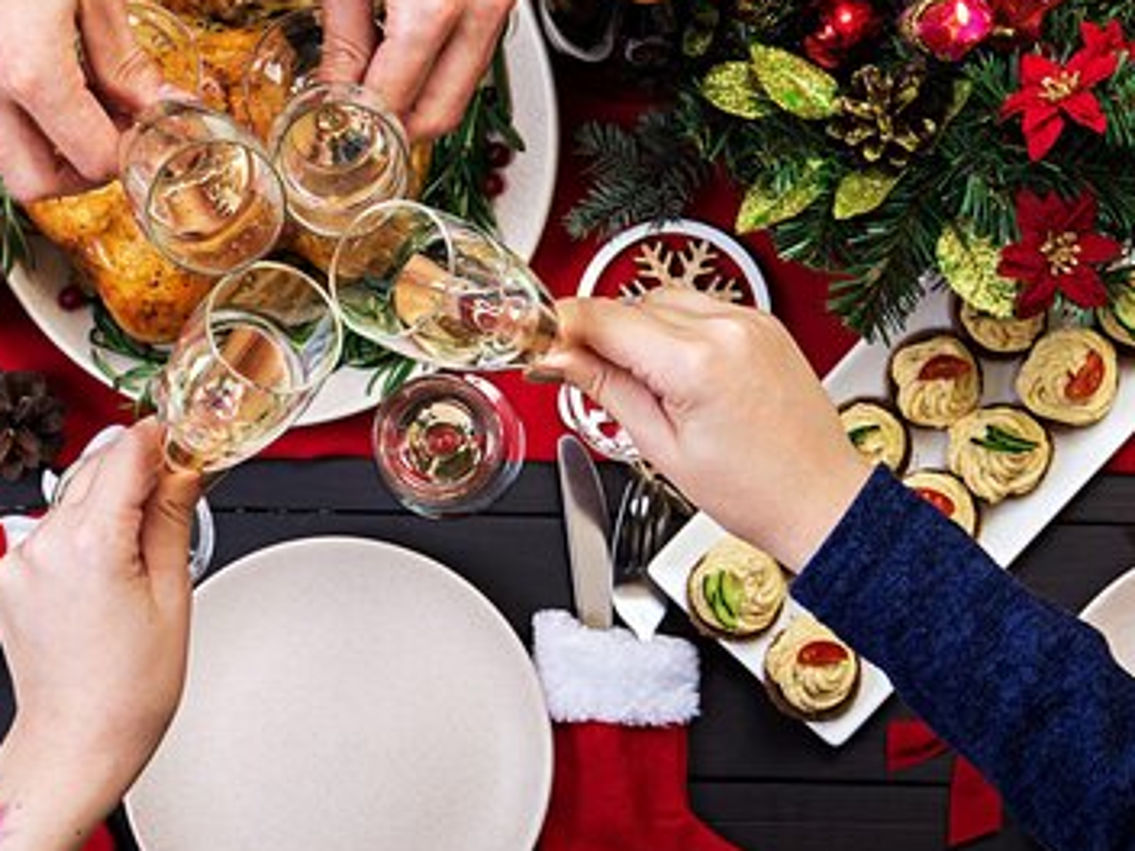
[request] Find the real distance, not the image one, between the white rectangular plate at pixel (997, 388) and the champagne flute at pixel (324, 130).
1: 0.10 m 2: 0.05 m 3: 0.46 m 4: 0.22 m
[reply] 3
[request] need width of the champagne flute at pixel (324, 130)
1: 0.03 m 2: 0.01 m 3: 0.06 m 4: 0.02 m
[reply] 3
